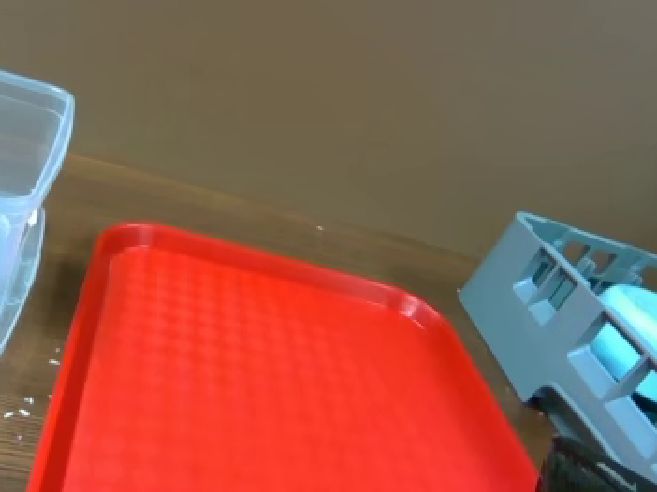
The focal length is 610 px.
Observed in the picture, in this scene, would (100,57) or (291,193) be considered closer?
(100,57)

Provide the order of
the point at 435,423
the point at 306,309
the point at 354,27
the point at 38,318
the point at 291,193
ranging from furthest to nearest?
the point at 291,193 → the point at 354,27 → the point at 306,309 → the point at 435,423 → the point at 38,318

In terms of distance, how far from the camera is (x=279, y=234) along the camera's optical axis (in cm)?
59.2

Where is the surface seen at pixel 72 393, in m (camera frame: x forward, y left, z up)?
(0.311, 0.138, -0.080)

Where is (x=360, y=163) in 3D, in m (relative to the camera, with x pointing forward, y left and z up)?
(0.643, -0.031, 0.085)

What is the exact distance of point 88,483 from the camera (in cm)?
27.3

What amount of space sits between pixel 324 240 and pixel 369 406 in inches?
9.36

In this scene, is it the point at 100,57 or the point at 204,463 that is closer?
the point at 204,463

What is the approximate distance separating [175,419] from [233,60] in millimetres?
351

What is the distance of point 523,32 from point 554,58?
0.048m

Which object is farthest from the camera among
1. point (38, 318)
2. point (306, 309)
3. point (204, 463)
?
point (306, 309)

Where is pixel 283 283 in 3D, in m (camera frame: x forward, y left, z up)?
(0.507, 0.039, -0.031)

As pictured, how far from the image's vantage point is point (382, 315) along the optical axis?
1.735 feet

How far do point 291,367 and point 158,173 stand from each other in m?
0.278

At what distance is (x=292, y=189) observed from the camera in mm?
639

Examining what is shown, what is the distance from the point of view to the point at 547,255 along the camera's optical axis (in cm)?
54.1

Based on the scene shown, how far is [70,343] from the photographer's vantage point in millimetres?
327

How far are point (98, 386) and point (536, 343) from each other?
13.69 inches

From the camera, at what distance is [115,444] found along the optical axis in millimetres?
299

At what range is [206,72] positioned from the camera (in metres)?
0.555

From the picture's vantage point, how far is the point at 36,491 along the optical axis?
0.247 metres

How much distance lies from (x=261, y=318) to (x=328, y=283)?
93 mm

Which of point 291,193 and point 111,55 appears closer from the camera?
point 111,55
